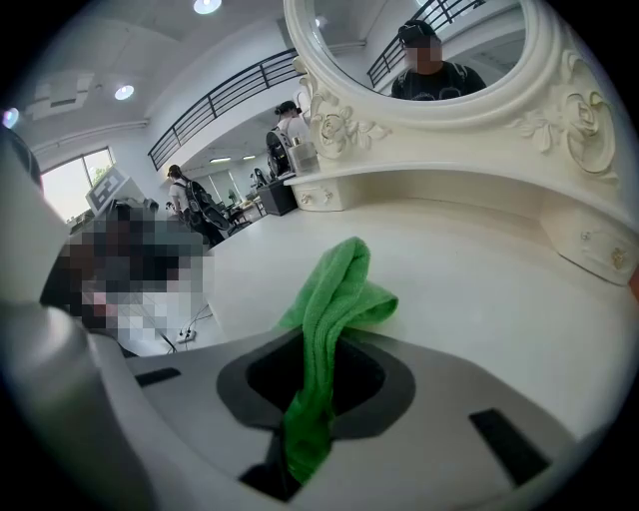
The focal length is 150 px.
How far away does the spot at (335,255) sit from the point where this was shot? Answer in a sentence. It's roughly 0.101 m from the lens.
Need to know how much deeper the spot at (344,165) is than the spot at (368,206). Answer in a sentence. The spot at (344,165) sits 0.052 m further back.
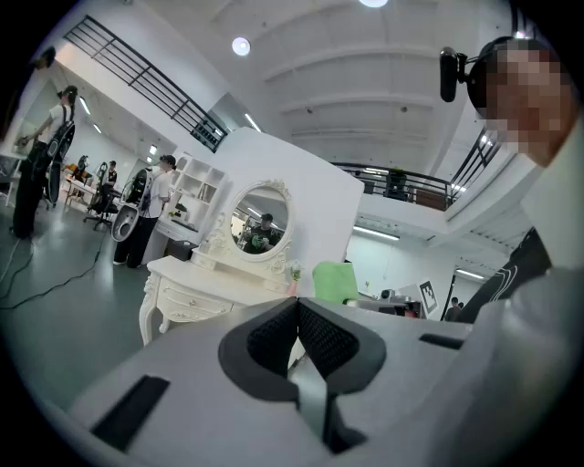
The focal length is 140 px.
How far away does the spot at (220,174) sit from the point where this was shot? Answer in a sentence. It's roughly 2.145 m from the lens.
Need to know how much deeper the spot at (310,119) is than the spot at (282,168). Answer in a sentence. The spot at (310,119) sits 2.381 m further back.
